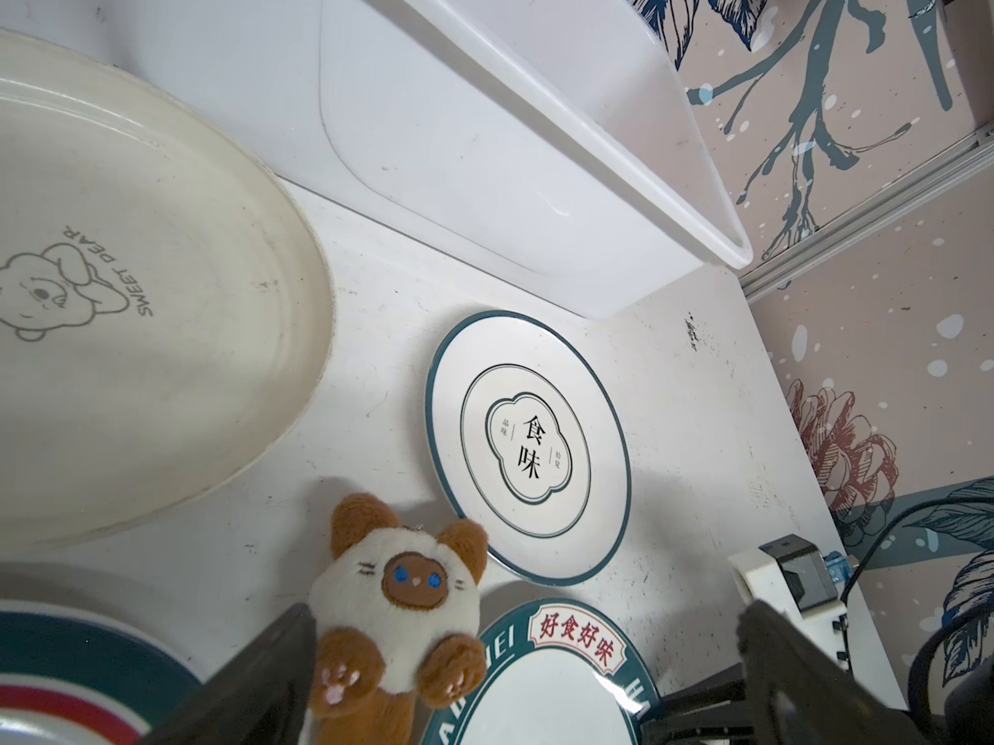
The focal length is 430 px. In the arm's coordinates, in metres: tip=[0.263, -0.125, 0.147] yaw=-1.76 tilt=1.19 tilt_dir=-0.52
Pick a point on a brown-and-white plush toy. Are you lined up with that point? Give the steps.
Brown-and-white plush toy: pixel (394, 599)
Spot straight below the gripper: (345, 655)
Error right in the picture: about 0.016 m
Error up in the picture: about 0.019 m
Picture right, in the arm's axes = (cos(yaw), sin(yaw)) = (cos(-1.76), sin(-1.76)) = (-0.188, -0.982)
Picture up, in the arm's axes = (-sin(yaw), cos(yaw)) = (0.982, -0.188)
Move = error right * picture right + error up * picture up = 0.016 * (-0.188, -0.982) + 0.019 * (0.982, -0.188) = (0.016, -0.019) m
New position = tip + move = (0.263, -0.125) + (0.016, -0.019) = (0.279, -0.144) m
Length of the move = sqrt(0.016^2 + (-0.019)^2) = 0.025 m
Lined up (within 0.02 m)? 0.025 >= 0.02, so no
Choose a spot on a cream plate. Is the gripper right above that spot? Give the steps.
Cream plate: pixel (124, 284)
Spot straight below the gripper: (345, 655)
Error right in the picture: about -0.115 m
Error up in the picture: about 0.127 m
Picture right, in the arm's axes = (cos(yaw), sin(yaw)) = (cos(-1.76), sin(-1.76)) = (-0.188, -0.982)
Picture up, in the arm's axes = (-sin(yaw), cos(yaw)) = (0.982, -0.188)
Move = error right * picture right + error up * picture up = -0.115 * (-0.188, -0.982) + 0.127 * (0.982, -0.188) = (0.146, 0.089) m
New position = tip + move = (0.263, -0.125) + (0.146, 0.089) = (0.409, -0.036) m
Length of the move = sqrt(0.146^2 + 0.089^2) = 0.171 m
Lined up (within 0.02 m)? 0.171 >= 0.02, so no
